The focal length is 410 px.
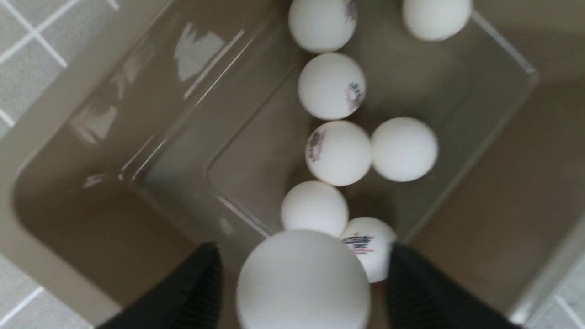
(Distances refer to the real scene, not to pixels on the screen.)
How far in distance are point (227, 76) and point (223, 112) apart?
23 millimetres

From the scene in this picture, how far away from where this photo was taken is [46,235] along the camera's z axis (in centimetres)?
17.0

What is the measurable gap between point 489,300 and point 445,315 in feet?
0.467

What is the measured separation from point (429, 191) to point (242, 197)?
0.124m

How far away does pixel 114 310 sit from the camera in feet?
0.554

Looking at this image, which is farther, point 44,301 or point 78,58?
point 44,301

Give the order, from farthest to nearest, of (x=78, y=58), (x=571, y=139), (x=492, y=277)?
(x=571, y=139) > (x=492, y=277) > (x=78, y=58)

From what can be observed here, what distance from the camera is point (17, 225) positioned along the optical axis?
0.163 meters

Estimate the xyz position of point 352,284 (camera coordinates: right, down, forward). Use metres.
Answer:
(0.015, 0.029, 0.105)

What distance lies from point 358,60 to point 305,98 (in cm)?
5.3

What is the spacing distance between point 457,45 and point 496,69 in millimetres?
32

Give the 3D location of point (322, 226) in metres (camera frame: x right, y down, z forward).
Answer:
(0.016, 0.032, 0.233)

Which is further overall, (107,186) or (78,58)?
(107,186)

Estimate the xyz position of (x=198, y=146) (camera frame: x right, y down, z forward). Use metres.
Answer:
(-0.061, -0.014, 0.259)

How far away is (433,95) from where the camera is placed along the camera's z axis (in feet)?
0.907

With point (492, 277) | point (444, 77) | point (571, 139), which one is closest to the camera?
point (492, 277)

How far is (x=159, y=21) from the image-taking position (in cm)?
17.4

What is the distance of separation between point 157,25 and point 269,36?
0.333 ft

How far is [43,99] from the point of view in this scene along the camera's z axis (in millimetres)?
165

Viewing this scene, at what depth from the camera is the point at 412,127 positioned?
0.793 ft

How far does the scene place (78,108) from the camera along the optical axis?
0.167 meters

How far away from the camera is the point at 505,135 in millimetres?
276
